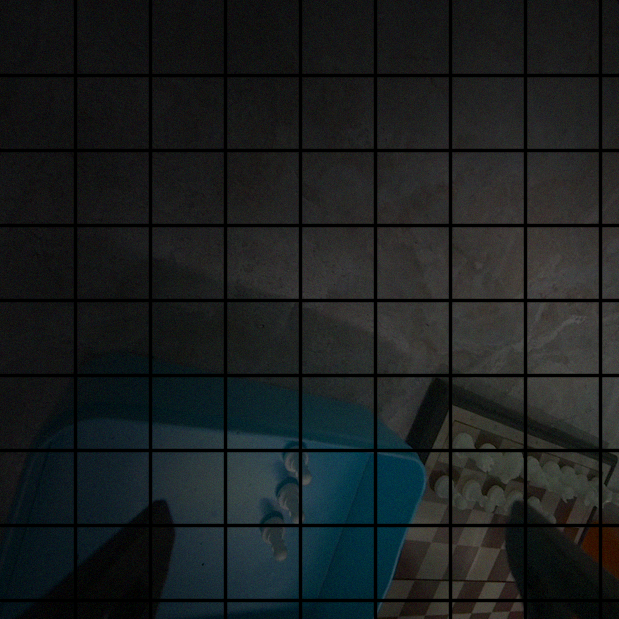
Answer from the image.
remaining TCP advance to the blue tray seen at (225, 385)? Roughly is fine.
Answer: 9 cm
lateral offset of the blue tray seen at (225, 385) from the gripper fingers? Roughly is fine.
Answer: left: 6 cm
